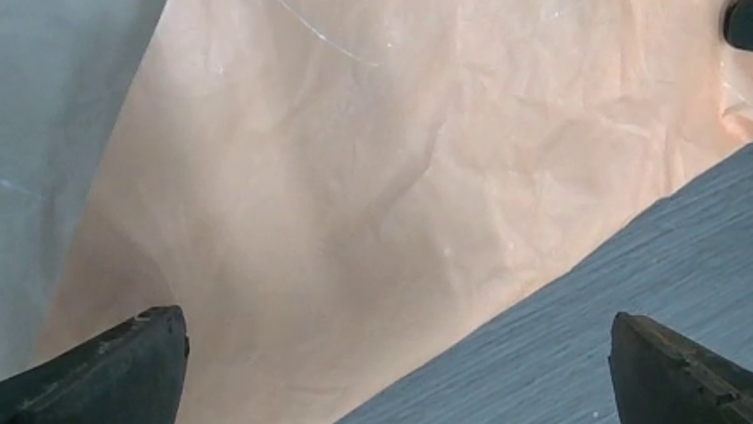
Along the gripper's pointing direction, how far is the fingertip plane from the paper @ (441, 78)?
about 0.067 m
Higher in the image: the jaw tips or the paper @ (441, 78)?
the paper @ (441, 78)
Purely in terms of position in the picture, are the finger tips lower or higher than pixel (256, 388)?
higher
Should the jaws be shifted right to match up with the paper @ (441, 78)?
yes
